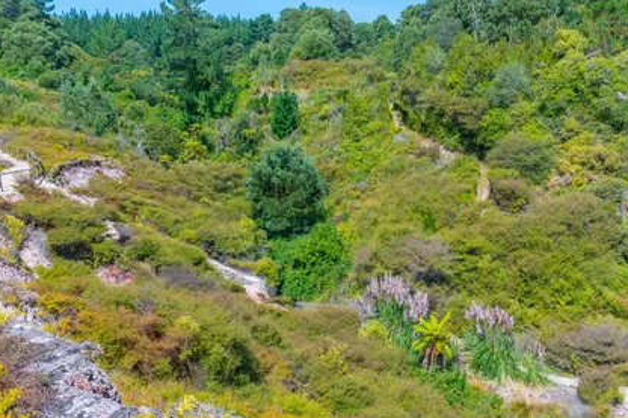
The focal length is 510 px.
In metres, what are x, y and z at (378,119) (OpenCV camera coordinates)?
(3.94, -5.46, 30.99)

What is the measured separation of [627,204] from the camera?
19.0 meters

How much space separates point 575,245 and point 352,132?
16.6 metres

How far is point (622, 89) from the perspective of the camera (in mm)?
22979

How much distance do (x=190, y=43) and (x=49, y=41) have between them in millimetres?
20931

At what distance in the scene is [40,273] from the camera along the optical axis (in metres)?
14.4

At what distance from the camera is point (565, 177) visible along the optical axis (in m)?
21.2

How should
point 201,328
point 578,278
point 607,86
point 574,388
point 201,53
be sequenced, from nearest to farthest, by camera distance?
1. point 201,328
2. point 574,388
3. point 578,278
4. point 607,86
5. point 201,53

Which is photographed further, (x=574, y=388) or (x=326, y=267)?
(x=326, y=267)

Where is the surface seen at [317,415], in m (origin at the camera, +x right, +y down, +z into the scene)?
(0.09, 4.05, 10.39)

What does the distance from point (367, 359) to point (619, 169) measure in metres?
14.1

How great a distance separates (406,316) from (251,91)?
107ft

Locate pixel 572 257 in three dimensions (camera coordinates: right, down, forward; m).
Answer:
(8.84, 1.65, 17.11)

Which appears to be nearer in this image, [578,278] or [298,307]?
[578,278]

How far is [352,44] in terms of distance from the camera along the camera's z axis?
66.5 meters

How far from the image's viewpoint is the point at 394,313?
1691cm

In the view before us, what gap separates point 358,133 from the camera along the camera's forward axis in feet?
102

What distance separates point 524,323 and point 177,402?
39.7 ft

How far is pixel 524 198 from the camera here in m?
20.3

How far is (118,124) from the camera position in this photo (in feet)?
132

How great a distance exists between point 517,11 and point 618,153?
44.9ft

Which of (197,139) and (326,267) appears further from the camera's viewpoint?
(197,139)

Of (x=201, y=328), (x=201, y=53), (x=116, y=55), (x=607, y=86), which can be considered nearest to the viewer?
(x=201, y=328)
